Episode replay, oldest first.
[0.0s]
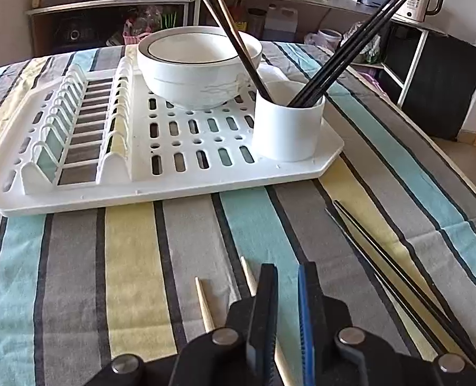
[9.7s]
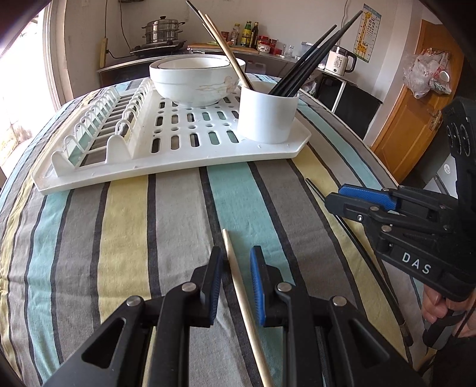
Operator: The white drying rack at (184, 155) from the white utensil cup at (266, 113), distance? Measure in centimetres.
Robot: I'd say 9.5 centimeters.
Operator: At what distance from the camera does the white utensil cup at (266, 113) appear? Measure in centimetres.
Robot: The camera is 17.2 centimeters from the white utensil cup at (266, 113).
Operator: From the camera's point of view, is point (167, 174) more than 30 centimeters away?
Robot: No
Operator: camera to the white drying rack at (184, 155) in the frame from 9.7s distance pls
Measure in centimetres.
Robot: I'd estimate 17.5 centimeters.
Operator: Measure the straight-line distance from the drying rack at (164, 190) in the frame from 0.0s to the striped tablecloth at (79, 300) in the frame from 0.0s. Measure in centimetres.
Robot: My estimate is 11.6 centimeters.
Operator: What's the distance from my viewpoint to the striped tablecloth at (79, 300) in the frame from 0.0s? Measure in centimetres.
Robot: Its depth is about 20.3 centimeters.
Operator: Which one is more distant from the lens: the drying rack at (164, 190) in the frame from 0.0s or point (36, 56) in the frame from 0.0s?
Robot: That would be point (36, 56) in the frame from 0.0s.
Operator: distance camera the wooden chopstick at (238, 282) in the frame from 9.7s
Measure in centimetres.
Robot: Roughly 11.6 centimeters.
